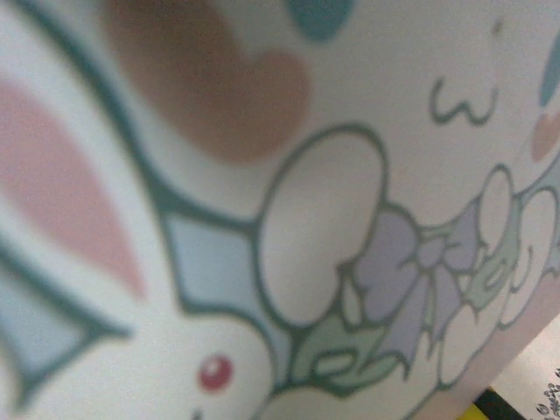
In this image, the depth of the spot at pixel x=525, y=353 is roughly 523mm.
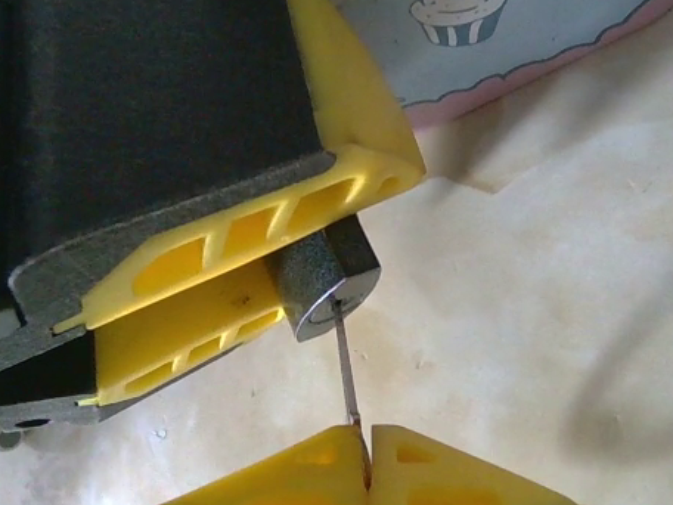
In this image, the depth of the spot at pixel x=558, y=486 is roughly 99mm.
